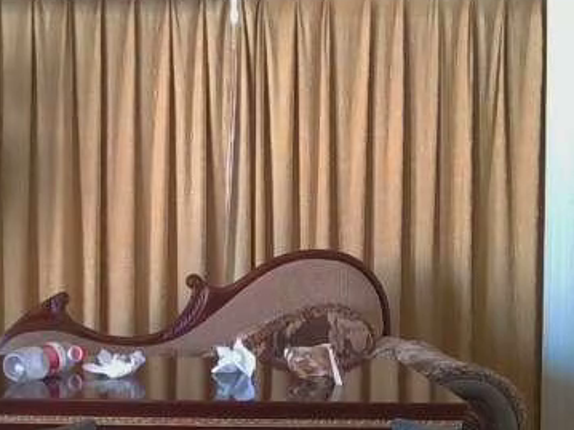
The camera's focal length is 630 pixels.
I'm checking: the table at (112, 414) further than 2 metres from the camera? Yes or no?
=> no
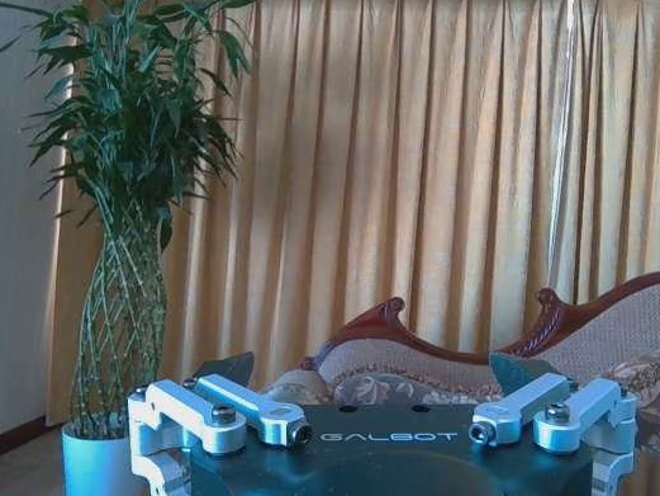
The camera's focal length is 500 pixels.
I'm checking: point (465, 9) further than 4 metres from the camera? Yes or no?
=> no
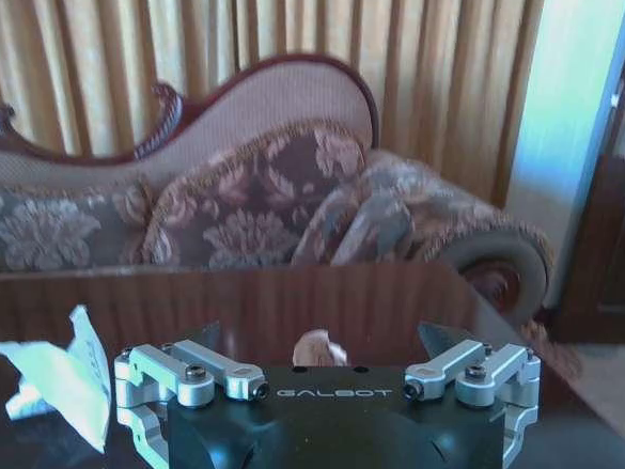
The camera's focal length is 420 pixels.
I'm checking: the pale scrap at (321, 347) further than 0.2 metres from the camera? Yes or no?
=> yes
